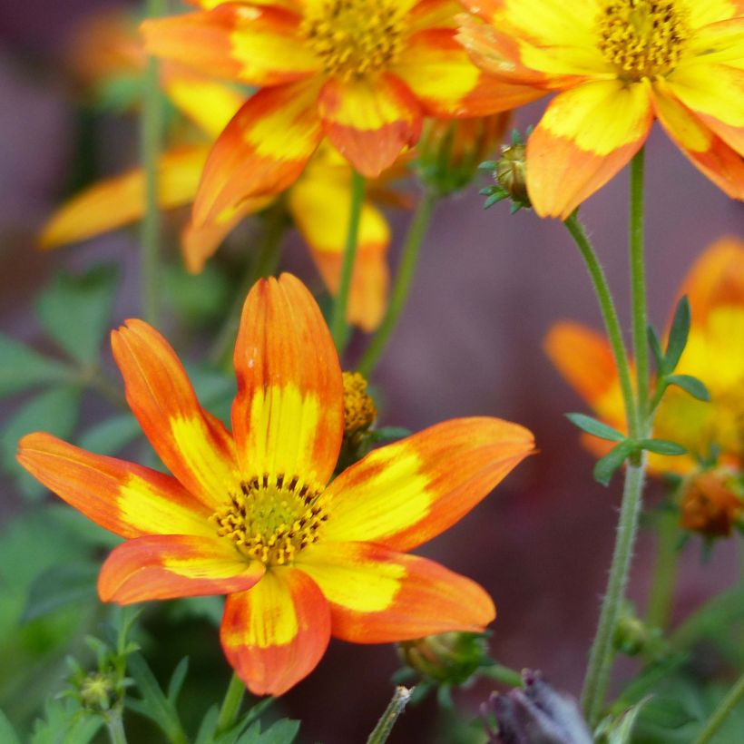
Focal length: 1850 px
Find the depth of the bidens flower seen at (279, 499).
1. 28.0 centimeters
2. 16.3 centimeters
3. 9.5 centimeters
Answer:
2. 16.3 centimeters
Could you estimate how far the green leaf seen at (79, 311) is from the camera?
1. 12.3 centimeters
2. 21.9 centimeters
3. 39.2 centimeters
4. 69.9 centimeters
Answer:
2. 21.9 centimeters
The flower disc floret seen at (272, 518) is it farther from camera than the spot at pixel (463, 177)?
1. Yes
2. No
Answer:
2. No
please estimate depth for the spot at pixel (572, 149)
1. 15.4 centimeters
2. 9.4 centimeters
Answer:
1. 15.4 centimeters
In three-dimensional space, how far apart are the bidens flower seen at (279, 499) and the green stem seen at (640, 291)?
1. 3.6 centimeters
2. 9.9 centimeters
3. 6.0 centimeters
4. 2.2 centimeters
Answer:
1. 3.6 centimeters
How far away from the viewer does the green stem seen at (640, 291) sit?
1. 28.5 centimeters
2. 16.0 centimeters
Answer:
2. 16.0 centimeters
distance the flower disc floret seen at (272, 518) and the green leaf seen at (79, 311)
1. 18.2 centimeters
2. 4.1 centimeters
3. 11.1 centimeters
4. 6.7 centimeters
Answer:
4. 6.7 centimeters
